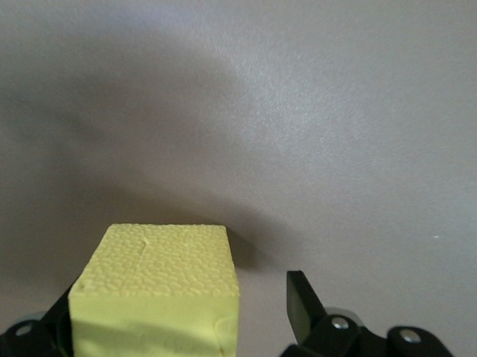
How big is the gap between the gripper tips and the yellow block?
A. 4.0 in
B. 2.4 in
B
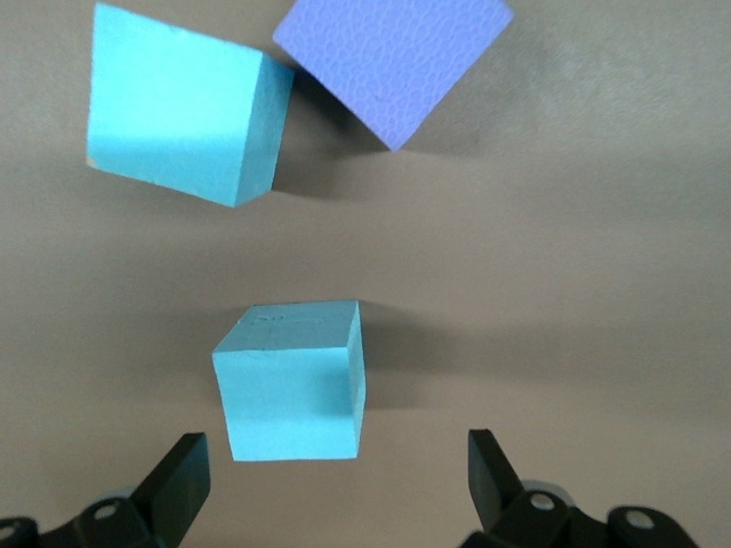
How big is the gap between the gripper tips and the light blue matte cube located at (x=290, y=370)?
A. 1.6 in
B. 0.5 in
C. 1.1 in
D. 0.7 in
A
